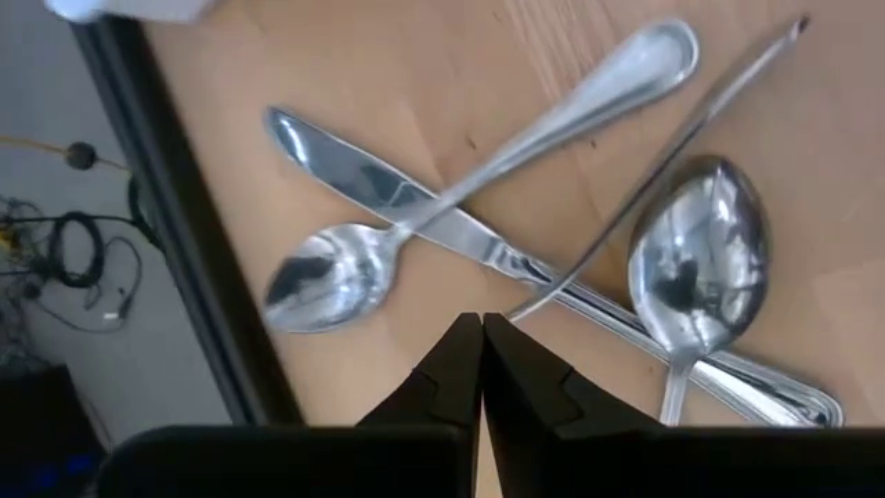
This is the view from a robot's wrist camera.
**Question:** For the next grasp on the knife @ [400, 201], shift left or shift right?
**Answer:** I'm going with left.

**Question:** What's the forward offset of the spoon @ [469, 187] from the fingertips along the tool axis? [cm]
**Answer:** Approximately 6.7 cm.

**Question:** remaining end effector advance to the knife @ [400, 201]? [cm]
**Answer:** Roughly 7.7 cm ahead of the tips.

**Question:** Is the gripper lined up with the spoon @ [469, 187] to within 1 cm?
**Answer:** no

